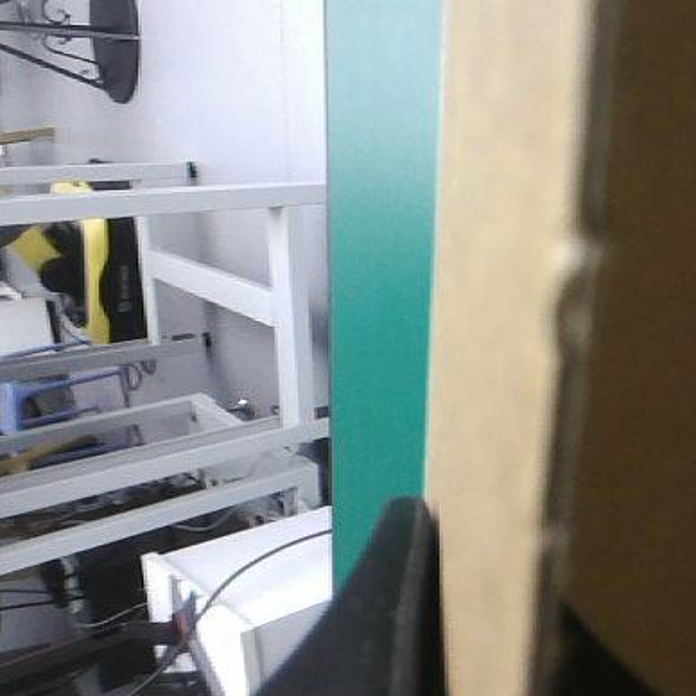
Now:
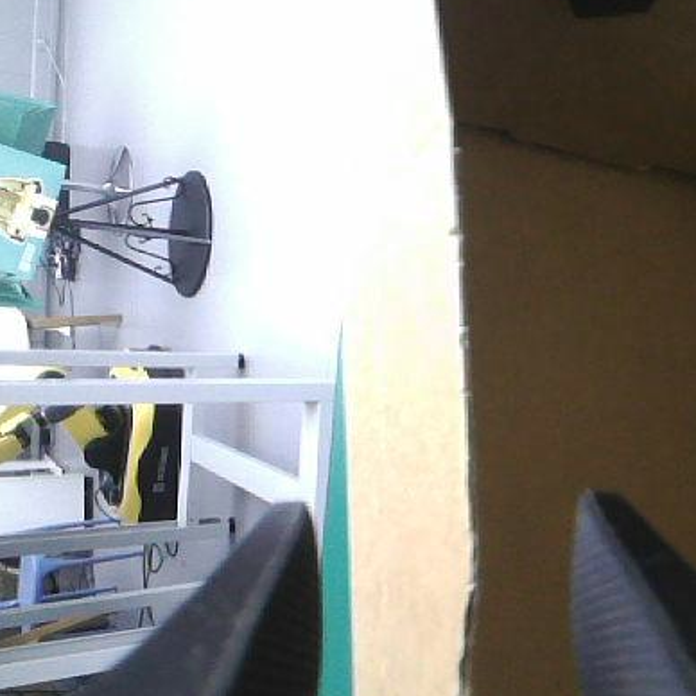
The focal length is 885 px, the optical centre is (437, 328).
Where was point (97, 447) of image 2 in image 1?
[52, 270]
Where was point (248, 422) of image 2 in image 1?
[208, 232]
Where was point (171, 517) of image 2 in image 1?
[142, 335]
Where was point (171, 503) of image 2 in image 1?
[139, 321]
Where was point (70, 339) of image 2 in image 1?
[3, 158]
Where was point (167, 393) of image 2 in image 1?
[117, 206]
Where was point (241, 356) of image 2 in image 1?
[190, 164]
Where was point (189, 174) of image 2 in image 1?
out of view
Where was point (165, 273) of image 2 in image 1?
[94, 77]
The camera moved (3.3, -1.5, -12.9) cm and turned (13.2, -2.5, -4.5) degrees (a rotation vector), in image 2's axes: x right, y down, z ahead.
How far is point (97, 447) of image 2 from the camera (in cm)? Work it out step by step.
Match in image 1: (52, 270)
Lens distortion: small
Without the rotation = (52, 270) rotated by (-13.2, 2.5, 4.5) degrees = (92, 446)
Parallax in x = 92 - 97 = -5 px, too small to triangulate
Depth by eye: about 327.3 cm
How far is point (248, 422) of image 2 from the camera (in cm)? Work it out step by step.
Match in image 1: (208, 232)
Lens distortion: small
Without the rotation = (208, 232) rotated by (-13.2, 2.5, 4.5) degrees = (249, 421)
Parallax in x = 249 - 248 = 1 px, too small to triangulate
Depth by eye: about 271.5 cm
